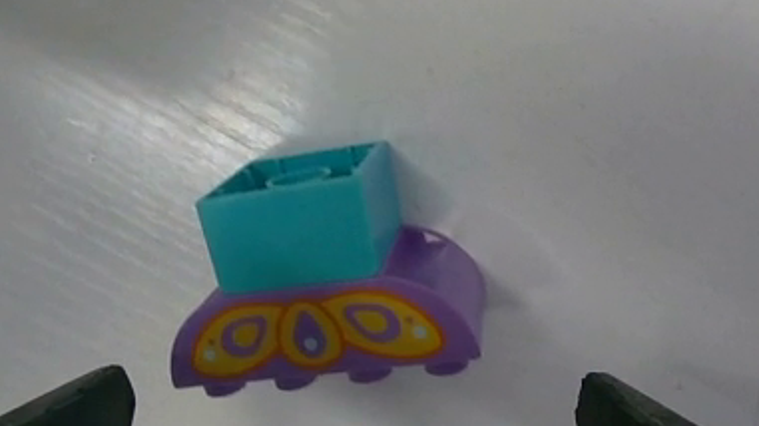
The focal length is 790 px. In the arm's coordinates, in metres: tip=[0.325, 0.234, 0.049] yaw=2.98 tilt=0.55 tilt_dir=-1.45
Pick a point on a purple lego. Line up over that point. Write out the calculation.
Purple lego: at (405, 315)
Where the gripper would land: (351, 385)
Gap right in the picture ≈ 0.011 m
Gap up in the picture ≈ 0.015 m
Picture right, in the arm's axes = (cos(yaw), sin(yaw)) = (cos(2.98), sin(2.98)) = (-0.987, 0.161)
Picture up, in the arm's axes = (-sin(yaw), cos(yaw)) = (-0.161, -0.987)
Move = gap right × picture right + gap up × picture up = 0.011 × (-0.987, 0.161) + 0.015 × (-0.161, -0.987) = (-0.013, -0.013) m
Target = tip + move = (0.325, 0.234) + (-0.013, -0.013) = (0.312, 0.221) m
Length of the move = √((-0.013)² + (-0.013)²) = 0.018 m
Lined up before moving (within 0.02 m)? 0.018 < 0.02, so yes
